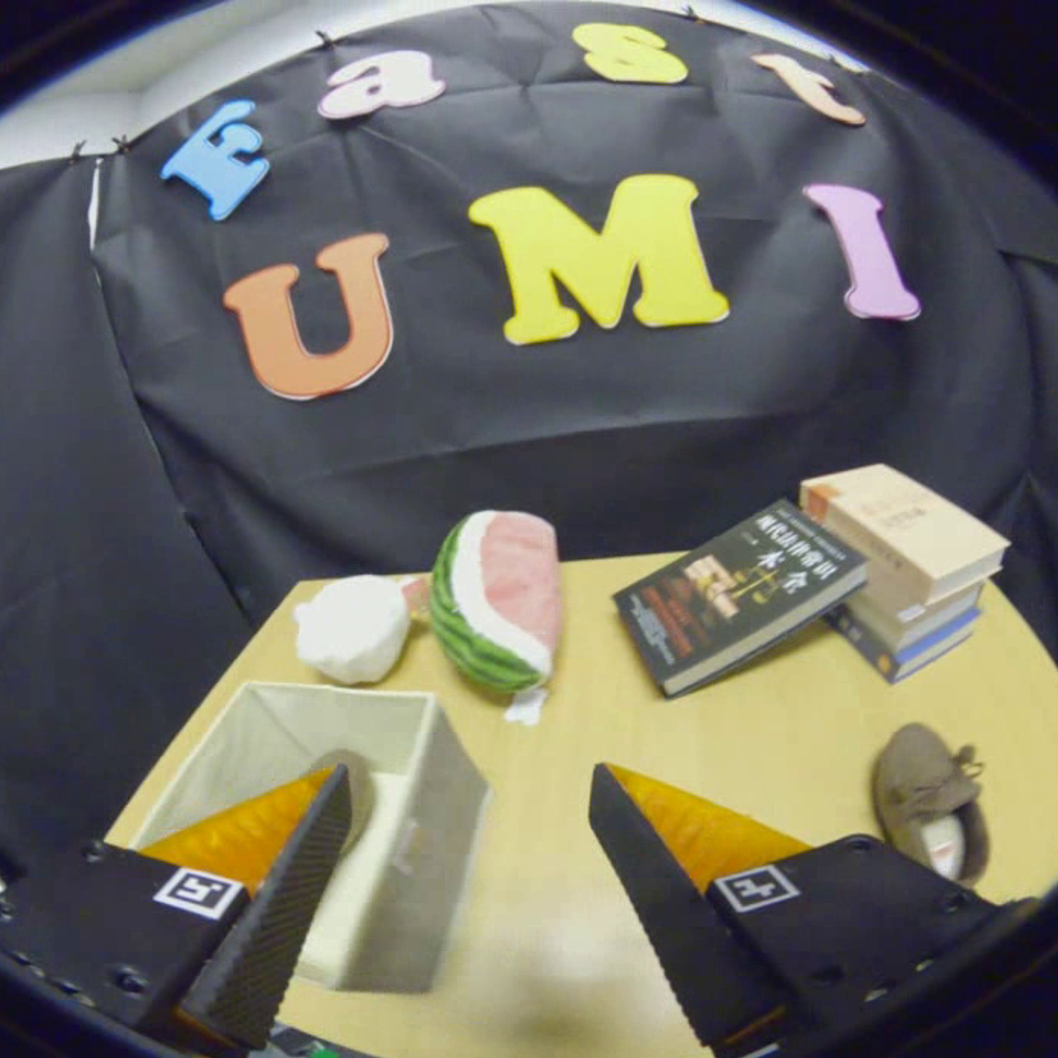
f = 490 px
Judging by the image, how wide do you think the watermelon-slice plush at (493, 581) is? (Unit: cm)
I'd say 13.9 centimetres.

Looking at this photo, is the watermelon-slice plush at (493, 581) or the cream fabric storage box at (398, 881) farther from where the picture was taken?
The more distant is the watermelon-slice plush.

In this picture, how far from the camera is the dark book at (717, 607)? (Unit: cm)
Depth: 48.4 centimetres.

